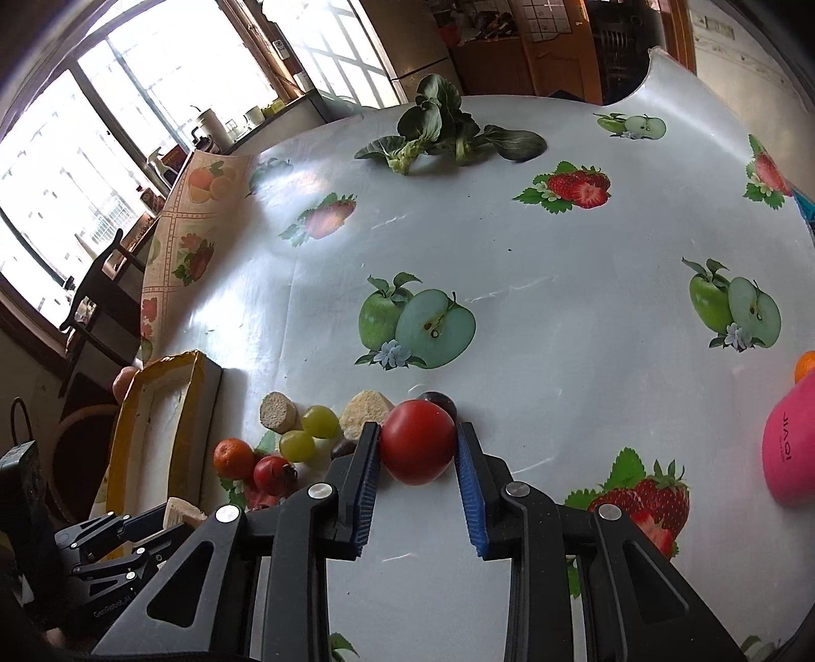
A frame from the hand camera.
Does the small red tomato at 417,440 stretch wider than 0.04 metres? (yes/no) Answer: No.
